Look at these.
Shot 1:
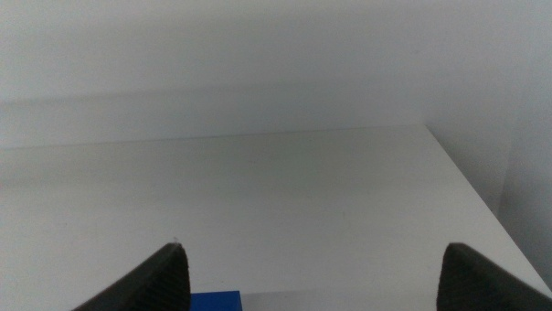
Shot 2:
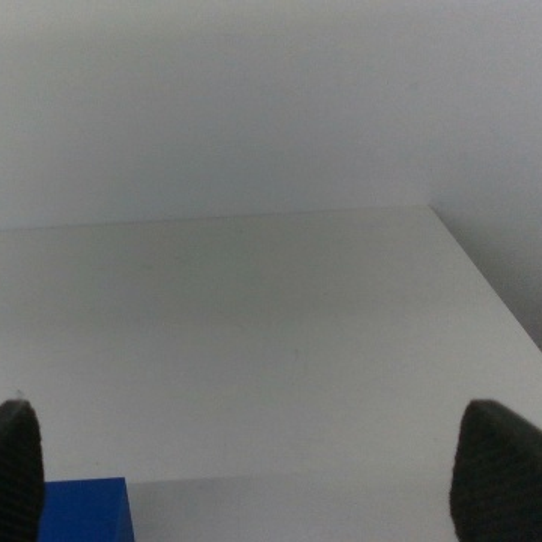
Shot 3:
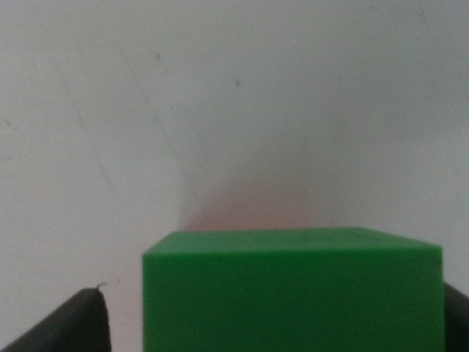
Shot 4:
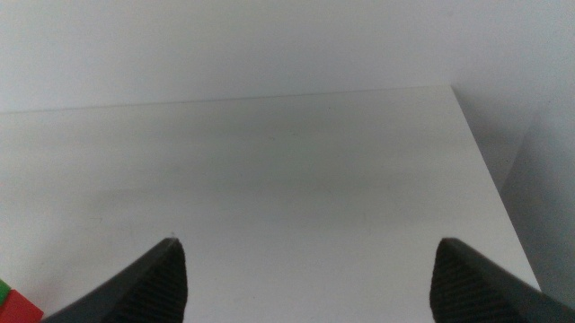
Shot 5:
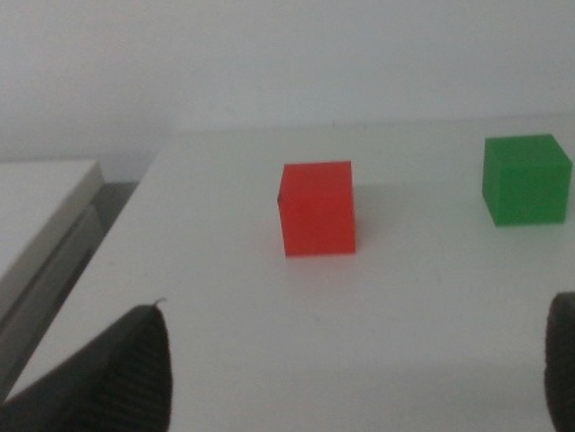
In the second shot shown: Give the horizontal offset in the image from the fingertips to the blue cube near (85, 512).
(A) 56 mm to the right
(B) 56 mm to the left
(B)

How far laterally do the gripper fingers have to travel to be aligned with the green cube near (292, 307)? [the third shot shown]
3 mm to the right

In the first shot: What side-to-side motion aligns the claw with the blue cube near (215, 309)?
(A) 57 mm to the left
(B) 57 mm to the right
(A)

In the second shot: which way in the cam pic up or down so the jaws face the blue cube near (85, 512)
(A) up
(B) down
(B)

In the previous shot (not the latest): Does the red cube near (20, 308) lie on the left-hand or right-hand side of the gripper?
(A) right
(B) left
(B)

